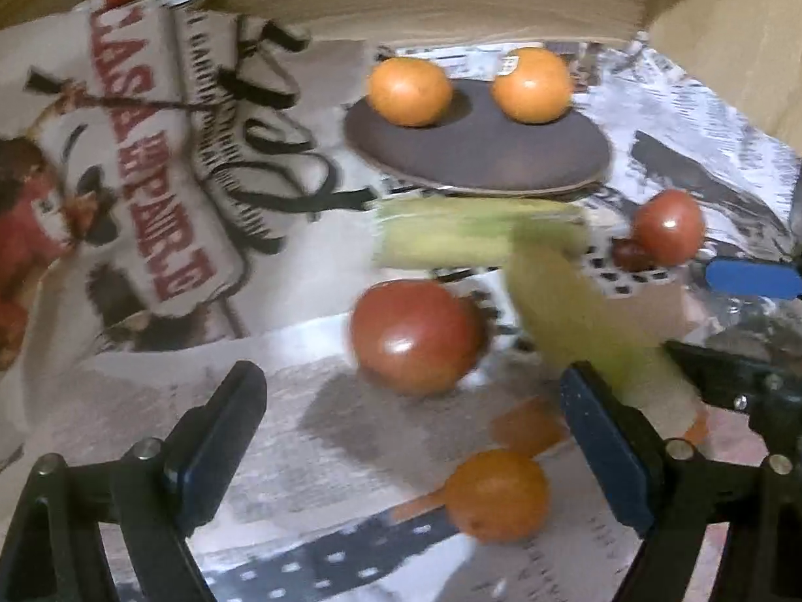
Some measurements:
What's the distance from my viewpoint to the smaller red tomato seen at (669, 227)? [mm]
Somewhere near 191mm.

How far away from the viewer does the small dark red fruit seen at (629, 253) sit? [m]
0.204m.

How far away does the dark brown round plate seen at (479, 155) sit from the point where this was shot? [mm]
273mm from the camera.

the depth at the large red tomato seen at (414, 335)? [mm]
Estimated at 137mm.

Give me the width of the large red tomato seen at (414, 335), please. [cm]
Probably around 5.2cm.

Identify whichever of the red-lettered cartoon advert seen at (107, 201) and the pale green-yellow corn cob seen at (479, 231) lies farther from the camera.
I'd go with the red-lettered cartoon advert.

